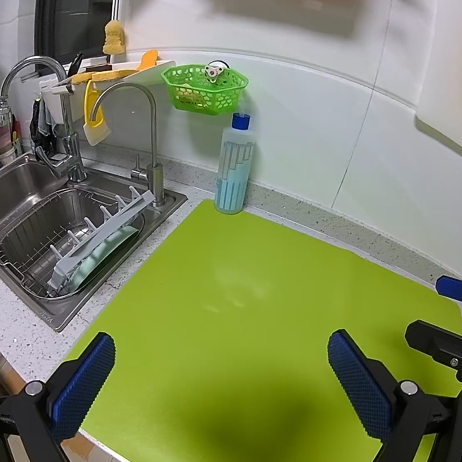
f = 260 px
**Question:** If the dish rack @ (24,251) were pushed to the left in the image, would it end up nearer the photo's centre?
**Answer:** no

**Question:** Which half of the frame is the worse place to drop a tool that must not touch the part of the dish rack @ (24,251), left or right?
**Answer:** left

